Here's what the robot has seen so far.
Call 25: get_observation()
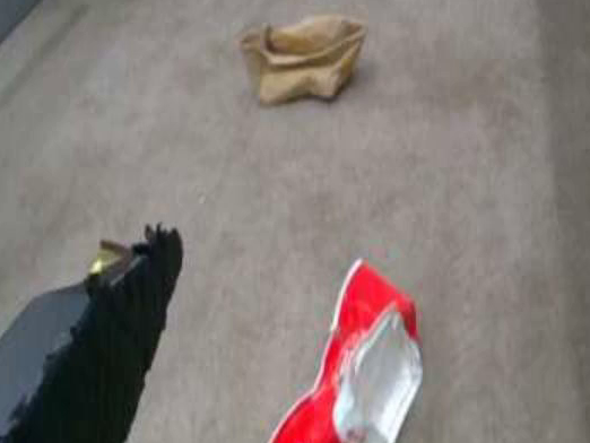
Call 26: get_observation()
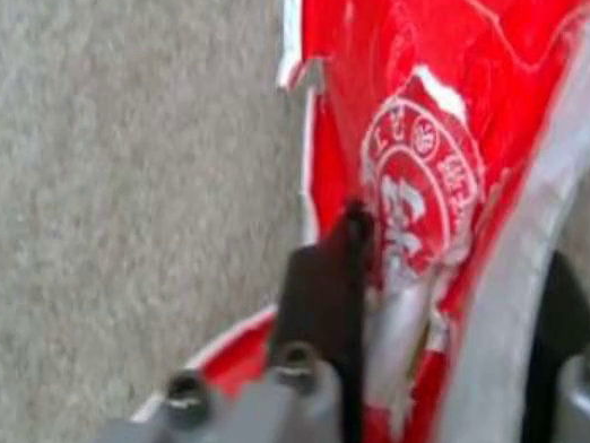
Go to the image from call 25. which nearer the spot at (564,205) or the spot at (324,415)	The spot at (324,415).
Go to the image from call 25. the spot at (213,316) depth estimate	61.2 cm.
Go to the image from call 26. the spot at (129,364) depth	15.5 cm.
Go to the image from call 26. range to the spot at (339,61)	13.0 cm.
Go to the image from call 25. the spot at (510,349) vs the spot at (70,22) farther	The spot at (70,22).
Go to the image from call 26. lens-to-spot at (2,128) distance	18.9 cm.
